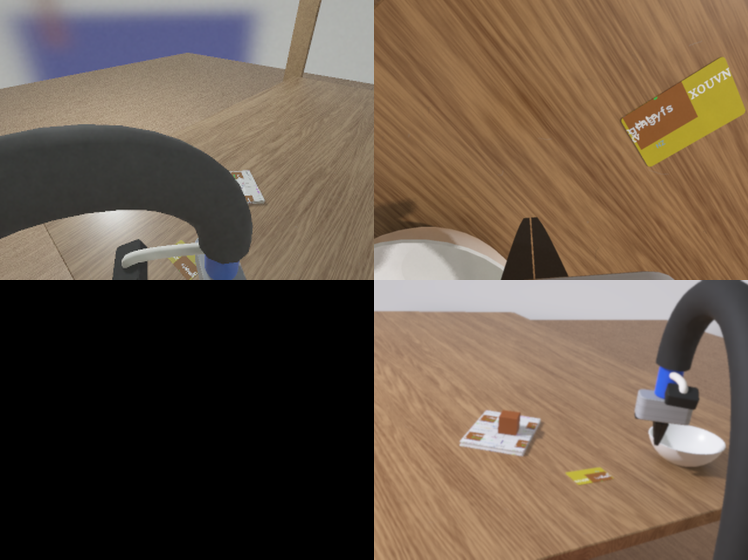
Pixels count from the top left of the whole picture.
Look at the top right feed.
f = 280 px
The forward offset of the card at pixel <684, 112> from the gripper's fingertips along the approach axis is 0.07 m.
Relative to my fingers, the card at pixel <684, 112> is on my right.
